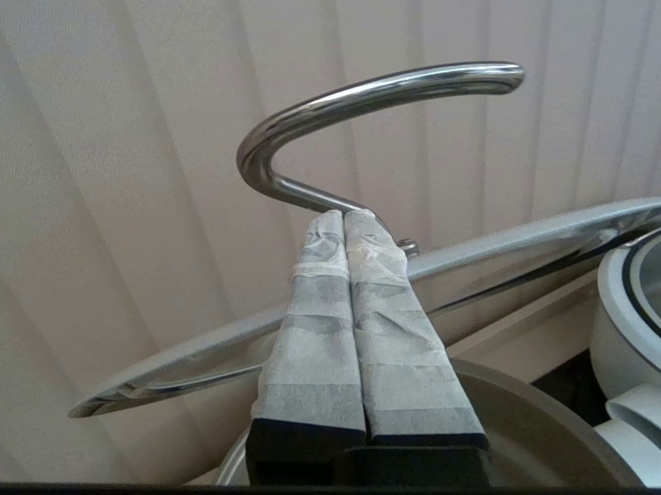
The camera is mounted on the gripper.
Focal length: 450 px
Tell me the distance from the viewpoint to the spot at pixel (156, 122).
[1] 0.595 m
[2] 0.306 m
[2] 0.306 m
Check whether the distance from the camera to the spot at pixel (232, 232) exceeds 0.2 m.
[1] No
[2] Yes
[2] Yes
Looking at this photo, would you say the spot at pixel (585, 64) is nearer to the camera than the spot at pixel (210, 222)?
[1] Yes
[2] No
[2] No
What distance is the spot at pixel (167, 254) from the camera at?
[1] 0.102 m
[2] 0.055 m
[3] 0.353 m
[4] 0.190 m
[3] 0.353 m
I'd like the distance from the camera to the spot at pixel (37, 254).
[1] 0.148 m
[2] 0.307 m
[2] 0.307 m
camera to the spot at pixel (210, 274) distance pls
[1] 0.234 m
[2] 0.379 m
[2] 0.379 m
